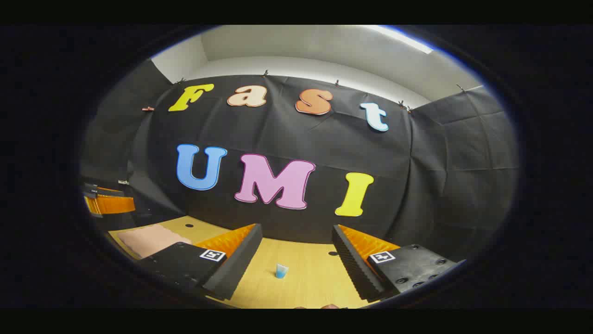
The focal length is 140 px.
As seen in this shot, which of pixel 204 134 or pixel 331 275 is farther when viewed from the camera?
pixel 204 134

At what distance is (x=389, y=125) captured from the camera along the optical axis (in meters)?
0.701

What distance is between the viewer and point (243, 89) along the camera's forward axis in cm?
67.4

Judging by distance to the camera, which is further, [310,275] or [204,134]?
[204,134]

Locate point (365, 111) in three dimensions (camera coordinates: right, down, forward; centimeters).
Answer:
(43.7, -47.9, 70.5)

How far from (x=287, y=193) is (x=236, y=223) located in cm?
37.2

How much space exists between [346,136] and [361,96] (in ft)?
1.315

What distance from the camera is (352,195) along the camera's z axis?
72.4cm

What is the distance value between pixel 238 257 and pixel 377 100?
111.4 centimetres

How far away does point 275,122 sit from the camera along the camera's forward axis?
68.8cm

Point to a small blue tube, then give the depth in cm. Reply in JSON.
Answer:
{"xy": [280, 271], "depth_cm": 41.2}

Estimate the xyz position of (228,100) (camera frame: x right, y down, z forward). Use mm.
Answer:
(-434, -557, 668)

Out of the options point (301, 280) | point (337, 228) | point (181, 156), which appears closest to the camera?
point (337, 228)

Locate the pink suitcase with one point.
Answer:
(150, 239)

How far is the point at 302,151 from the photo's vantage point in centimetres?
70.9

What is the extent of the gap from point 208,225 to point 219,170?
478 mm

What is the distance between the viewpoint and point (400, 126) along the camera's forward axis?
699mm

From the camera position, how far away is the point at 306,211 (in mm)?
731

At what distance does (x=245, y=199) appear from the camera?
0.713 m
